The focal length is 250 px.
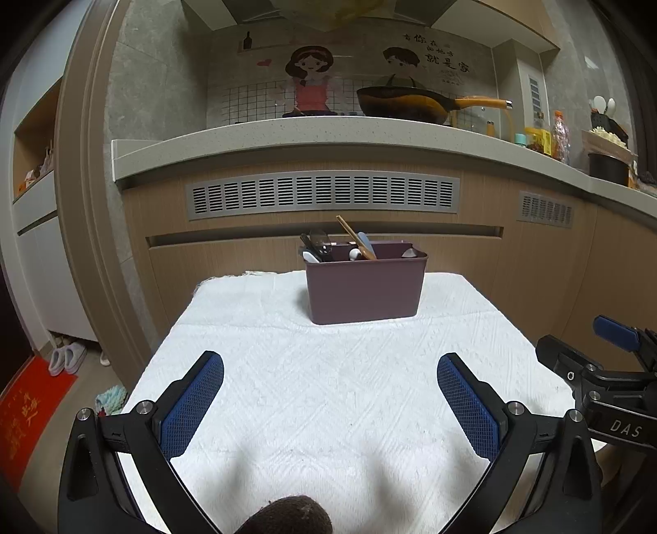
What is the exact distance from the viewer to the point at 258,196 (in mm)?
478

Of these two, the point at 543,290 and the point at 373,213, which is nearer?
the point at 373,213

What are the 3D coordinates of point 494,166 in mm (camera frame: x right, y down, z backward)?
(387, -259, -457)

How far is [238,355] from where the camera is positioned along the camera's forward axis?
12.78 inches

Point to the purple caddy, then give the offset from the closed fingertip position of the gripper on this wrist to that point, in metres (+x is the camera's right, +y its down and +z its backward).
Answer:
[366, 284], offset (0.054, -0.025, -0.240)

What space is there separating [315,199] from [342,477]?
45.9 cm

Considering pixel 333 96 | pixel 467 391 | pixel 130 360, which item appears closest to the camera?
pixel 467 391

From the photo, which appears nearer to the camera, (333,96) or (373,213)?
(373,213)

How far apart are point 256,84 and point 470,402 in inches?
46.78

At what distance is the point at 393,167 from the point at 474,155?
186 mm

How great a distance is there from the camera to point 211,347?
33.5cm

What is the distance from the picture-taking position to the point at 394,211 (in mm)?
502

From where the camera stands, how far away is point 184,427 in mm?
69

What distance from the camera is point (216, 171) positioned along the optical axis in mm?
451

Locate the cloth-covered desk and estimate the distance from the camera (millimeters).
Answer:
[329,390], 272 millimeters

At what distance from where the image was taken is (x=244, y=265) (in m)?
0.541

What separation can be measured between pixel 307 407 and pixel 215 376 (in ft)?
0.597

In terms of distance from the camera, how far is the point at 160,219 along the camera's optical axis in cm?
48.1

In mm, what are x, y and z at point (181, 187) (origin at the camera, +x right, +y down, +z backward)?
(-322, -197, -457)
